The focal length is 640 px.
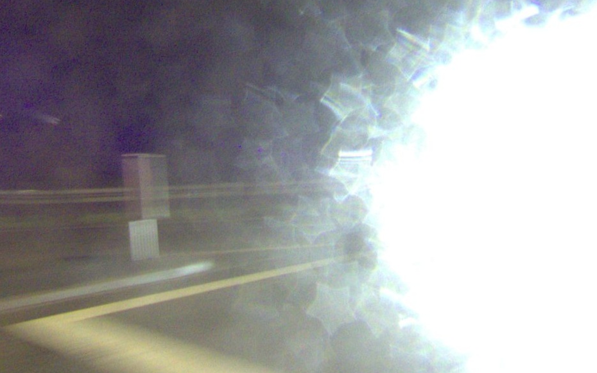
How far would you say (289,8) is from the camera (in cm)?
3792

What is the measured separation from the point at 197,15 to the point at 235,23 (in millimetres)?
2358

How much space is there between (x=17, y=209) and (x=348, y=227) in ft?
27.1

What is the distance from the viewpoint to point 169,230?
463 inches

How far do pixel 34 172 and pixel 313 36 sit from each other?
23.1 metres

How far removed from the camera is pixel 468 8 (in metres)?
33.2

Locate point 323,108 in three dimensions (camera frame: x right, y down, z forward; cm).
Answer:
(150, -467, 4002)

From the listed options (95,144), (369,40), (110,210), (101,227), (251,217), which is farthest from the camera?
(369,40)

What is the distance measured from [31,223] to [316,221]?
6.00m

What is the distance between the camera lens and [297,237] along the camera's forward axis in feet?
33.2

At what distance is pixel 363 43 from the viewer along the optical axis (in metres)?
35.3

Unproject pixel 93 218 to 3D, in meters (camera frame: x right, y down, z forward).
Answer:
(-4.44, 0.70, 13.46)

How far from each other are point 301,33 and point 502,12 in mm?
11072

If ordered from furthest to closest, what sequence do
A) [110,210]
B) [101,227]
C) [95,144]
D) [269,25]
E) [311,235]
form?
[269,25], [95,144], [110,210], [101,227], [311,235]

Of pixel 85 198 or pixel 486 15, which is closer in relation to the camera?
pixel 85 198

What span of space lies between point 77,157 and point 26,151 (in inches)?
71.4

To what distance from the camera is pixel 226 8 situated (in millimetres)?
37564

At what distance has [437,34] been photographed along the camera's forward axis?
32.8 metres

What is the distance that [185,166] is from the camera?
21.8 metres

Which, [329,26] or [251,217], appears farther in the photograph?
[329,26]

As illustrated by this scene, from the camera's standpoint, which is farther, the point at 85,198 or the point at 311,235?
the point at 85,198

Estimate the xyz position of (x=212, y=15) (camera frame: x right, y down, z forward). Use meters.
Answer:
(-5.08, -9.81, 37.18)

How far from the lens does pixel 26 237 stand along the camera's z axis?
11100 millimetres
